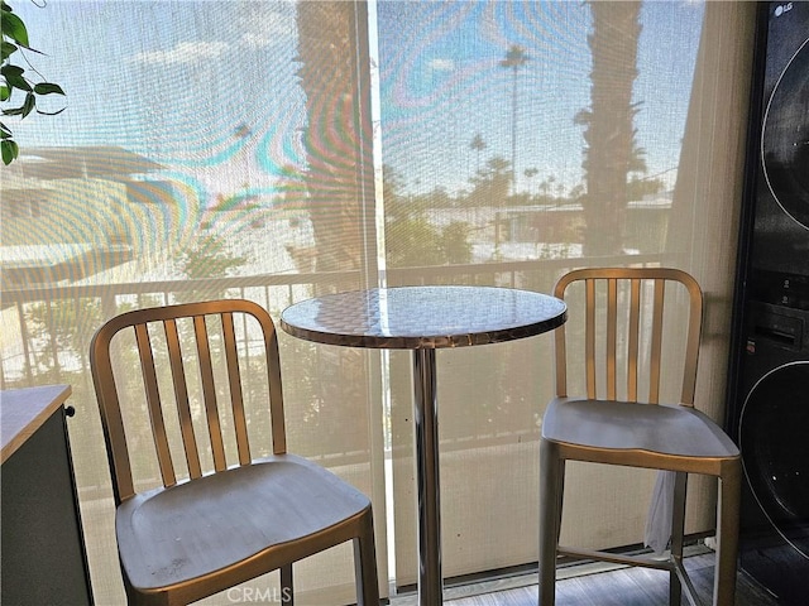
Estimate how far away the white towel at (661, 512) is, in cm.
219.9
